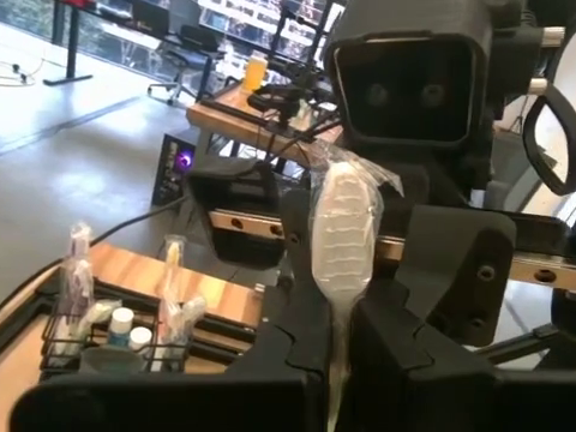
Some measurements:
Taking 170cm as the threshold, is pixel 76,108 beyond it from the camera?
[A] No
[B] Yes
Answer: B
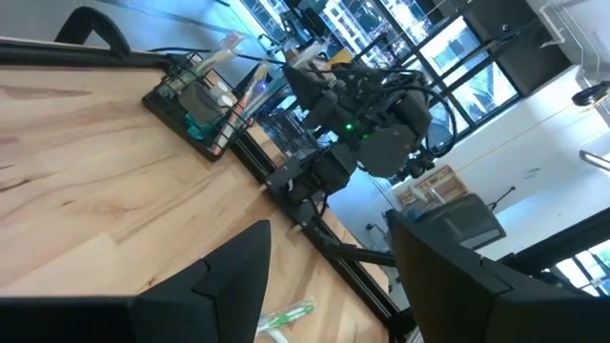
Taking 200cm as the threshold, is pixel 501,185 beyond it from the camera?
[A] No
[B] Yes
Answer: B
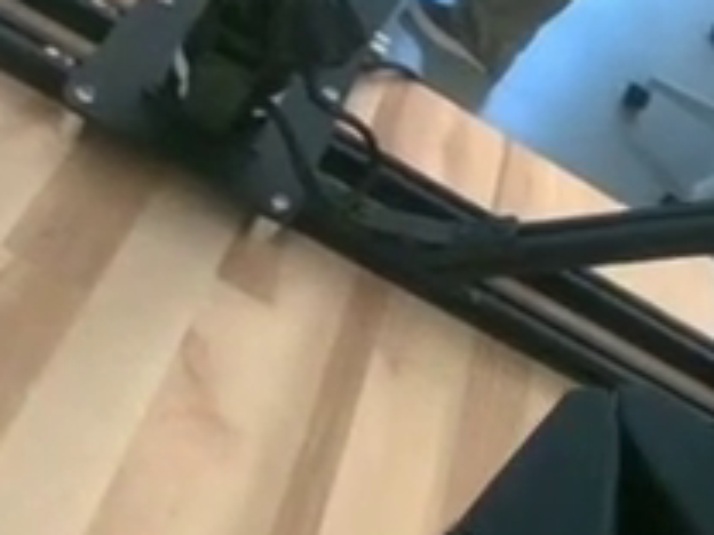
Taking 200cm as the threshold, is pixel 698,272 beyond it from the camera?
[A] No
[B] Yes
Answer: A
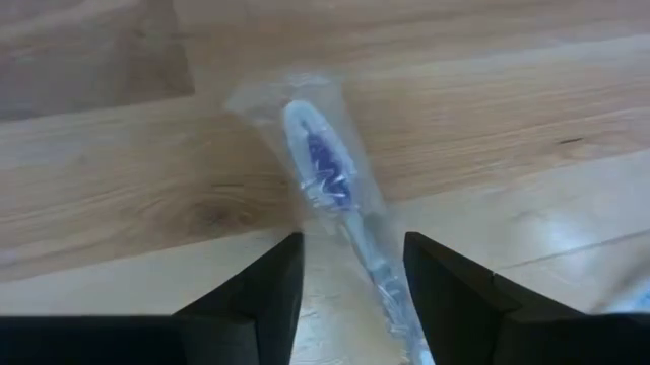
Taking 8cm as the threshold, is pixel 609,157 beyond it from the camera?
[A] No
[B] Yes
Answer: B
